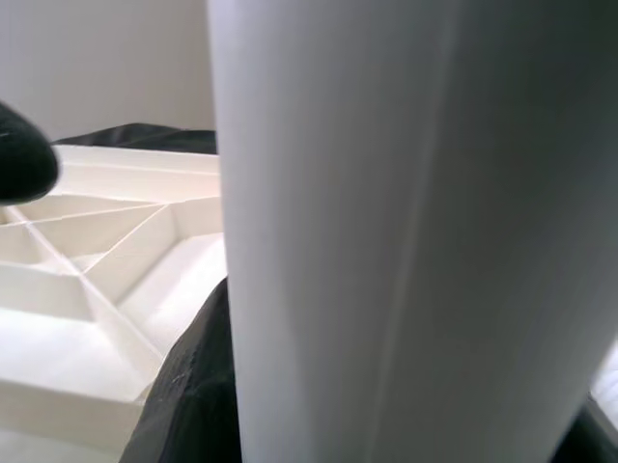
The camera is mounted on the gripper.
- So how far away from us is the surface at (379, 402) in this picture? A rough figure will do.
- 0.06 m.
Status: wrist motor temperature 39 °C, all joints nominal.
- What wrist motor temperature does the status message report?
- 39 °C
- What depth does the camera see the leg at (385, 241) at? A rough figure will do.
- 0.05 m.
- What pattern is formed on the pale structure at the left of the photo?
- Raised ridges cross one another and divide it into angular compartments.
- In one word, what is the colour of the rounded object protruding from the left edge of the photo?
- Black
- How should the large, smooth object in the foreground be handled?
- Grip its sides firmly and evenly.
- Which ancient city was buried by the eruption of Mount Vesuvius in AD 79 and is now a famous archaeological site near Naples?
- Pompeii
